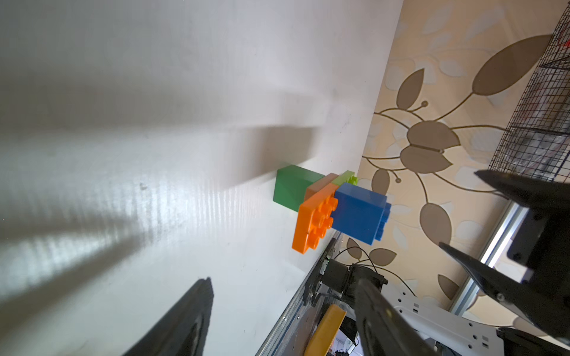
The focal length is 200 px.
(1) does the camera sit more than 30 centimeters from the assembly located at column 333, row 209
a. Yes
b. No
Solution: b. No
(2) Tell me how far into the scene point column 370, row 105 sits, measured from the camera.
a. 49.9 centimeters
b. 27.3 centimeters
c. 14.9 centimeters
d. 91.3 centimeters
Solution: a. 49.9 centimeters
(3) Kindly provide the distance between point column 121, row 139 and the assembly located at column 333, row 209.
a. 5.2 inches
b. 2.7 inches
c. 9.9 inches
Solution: a. 5.2 inches
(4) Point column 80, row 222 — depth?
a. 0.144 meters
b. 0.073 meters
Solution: b. 0.073 meters
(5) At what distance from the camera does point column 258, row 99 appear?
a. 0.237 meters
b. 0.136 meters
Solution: b. 0.136 meters
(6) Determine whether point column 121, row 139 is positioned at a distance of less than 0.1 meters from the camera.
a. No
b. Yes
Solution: b. Yes
